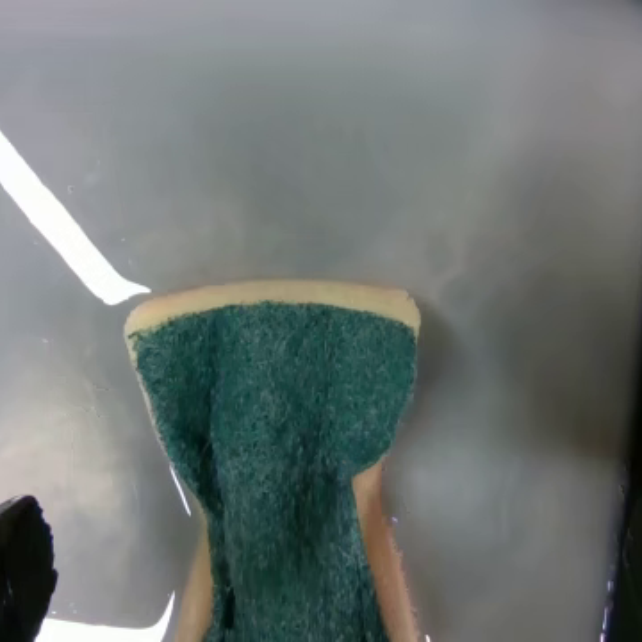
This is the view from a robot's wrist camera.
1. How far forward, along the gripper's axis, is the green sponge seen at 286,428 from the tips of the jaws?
16 mm
